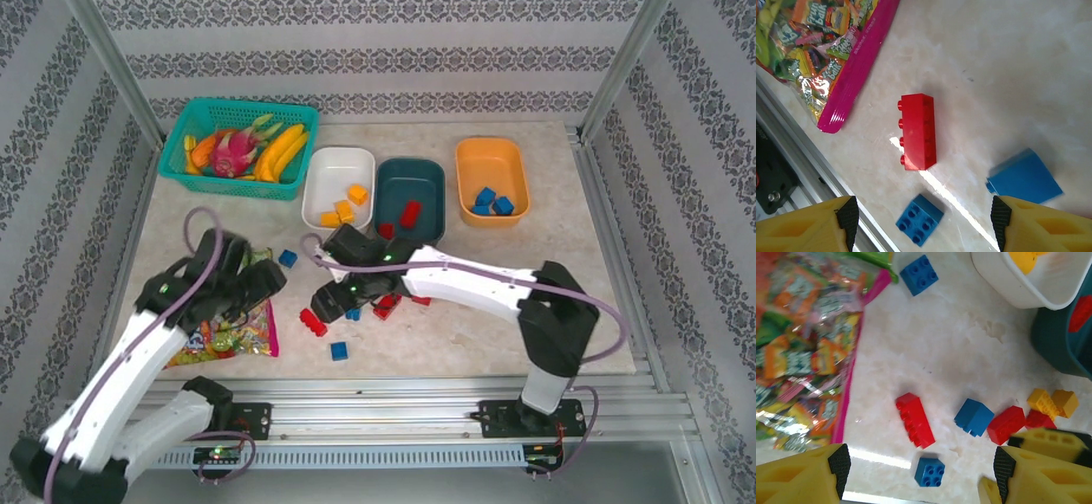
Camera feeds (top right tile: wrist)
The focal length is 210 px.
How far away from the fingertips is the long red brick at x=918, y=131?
8.3 centimetres
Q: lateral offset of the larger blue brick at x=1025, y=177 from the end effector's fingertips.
7.0 centimetres to the right
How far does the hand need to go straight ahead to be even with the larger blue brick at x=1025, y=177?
4.5 centimetres
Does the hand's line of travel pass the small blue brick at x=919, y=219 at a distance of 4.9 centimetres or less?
no
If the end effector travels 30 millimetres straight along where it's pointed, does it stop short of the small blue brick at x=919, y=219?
yes
